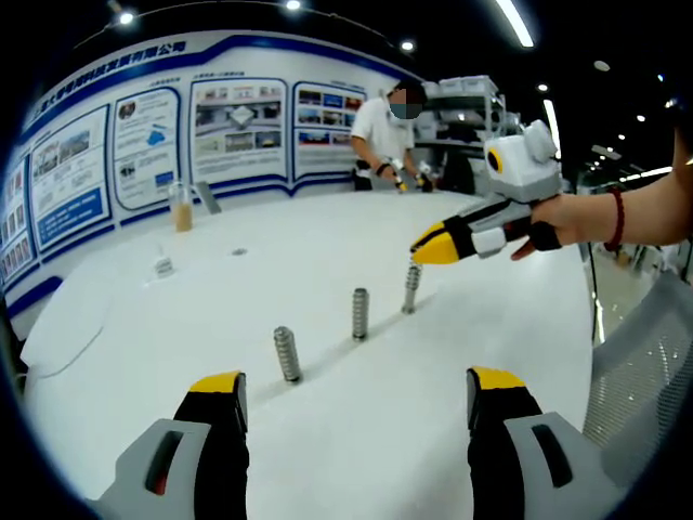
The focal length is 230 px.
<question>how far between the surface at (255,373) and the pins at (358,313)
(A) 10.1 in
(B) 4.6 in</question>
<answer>B</answer>
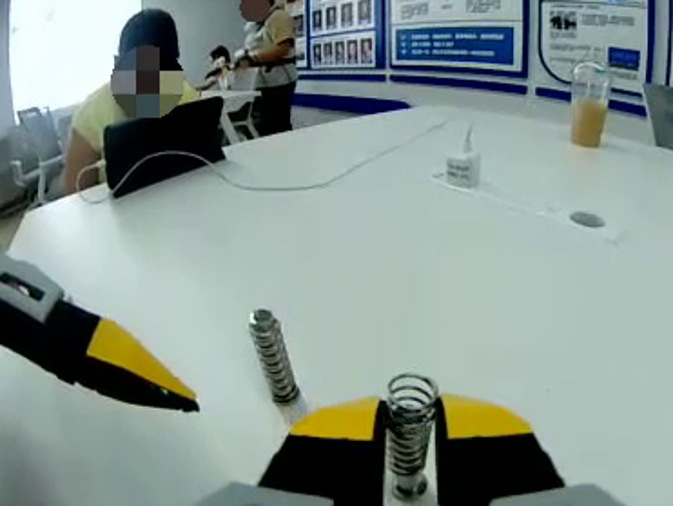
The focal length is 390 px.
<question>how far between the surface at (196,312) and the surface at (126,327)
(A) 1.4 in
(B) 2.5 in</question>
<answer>B</answer>
